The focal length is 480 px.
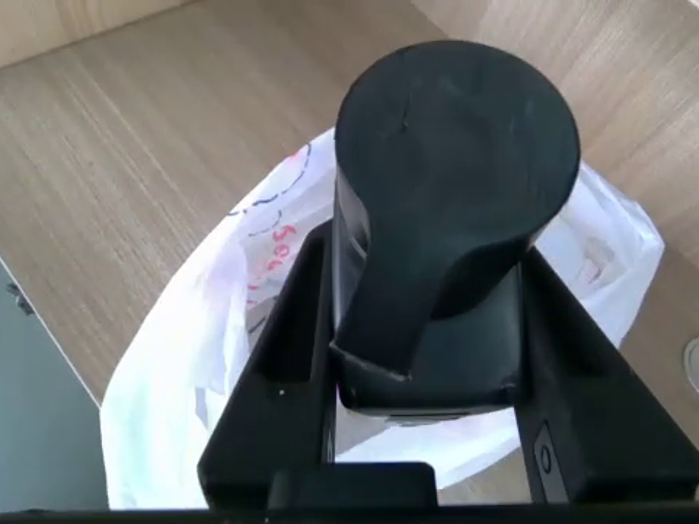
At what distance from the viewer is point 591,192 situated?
1.045ft

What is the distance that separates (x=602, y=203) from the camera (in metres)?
0.314

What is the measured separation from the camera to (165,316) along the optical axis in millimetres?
257

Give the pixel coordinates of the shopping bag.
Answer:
(191, 371)

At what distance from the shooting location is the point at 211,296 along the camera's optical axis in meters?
0.270

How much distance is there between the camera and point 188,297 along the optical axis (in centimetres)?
26.1

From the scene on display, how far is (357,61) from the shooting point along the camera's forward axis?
42.6 cm

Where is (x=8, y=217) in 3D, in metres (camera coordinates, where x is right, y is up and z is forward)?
(-0.222, 0.029, 0.316)

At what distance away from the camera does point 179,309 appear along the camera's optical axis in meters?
0.260

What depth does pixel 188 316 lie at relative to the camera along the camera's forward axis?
0.264m
